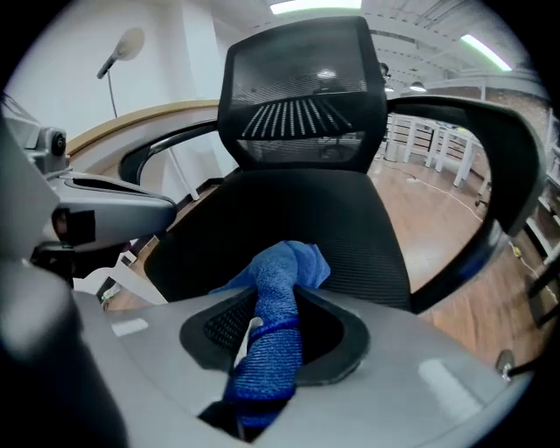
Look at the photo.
I'm trying to figure out how much farther back pixel <370, 234> is than pixel <283, 287>. Any idea?
Options: 34.8 cm | 9.8 cm | 18.4 cm | 5.2 cm
Answer:
9.8 cm
I'm trying to figure out how much farther back the seat at pixel <350, 228> is than the cloth at pixel <278, 290>. Any idea?
Options: 11.7 cm | 5.7 cm
Answer:
11.7 cm
I'm trying to figure out how much farther back pixel <328, 103> is than pixel <293, 251>. Any idea?
Options: 57.3 cm | 13.1 cm | 6.2 cm | 27.4 cm
Answer:
13.1 cm
Depth of pixel <338, 219> from the viewer?
Options: 7.9 cm | 4.5 cm | 13.6 cm | 23.6 cm
Answer:
23.6 cm
Work out how far pixel <220, 181> is from the camera's viewpoint.
Options: 79.0 cm | 162.2 cm
Answer:
162.2 cm
Can you tell how far pixel <180, 132> is from the camera?
Options: 10.5 cm | 43.5 cm | 27.0 cm | 16.8 cm
Answer:
27.0 cm
how far apart pixel <328, 103> and the seat at pixel <350, 228>
Options: 19.4 cm | 32.1 cm | 11.7 cm
Answer:
32.1 cm
Not the pixel distance, the real one: how far is pixel <180, 132> from the cloth at pixel <278, 290>?
Options: 21.4 cm | 43.3 cm | 10.6 cm | 87.4 cm
Answer:
43.3 cm
